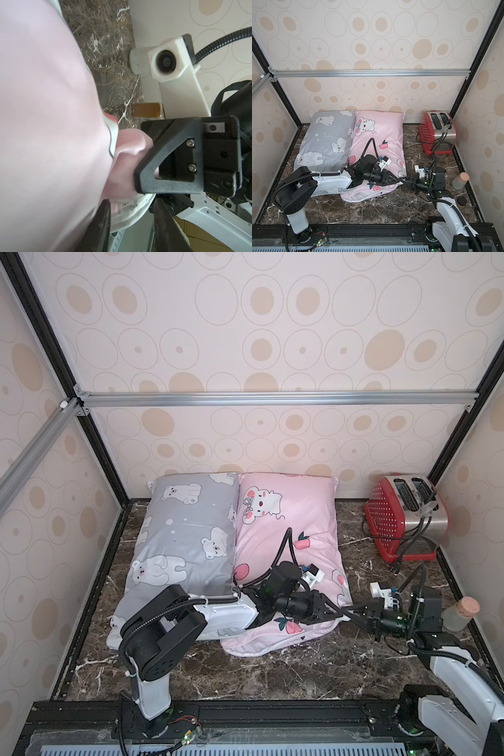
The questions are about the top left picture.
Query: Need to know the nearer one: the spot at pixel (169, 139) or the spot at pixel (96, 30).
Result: the spot at pixel (169, 139)
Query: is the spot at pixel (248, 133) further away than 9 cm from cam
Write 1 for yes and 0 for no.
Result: 1
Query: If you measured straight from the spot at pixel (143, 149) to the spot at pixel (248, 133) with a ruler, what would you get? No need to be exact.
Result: 16 cm
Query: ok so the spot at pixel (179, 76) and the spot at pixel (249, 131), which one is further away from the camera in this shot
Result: the spot at pixel (249, 131)
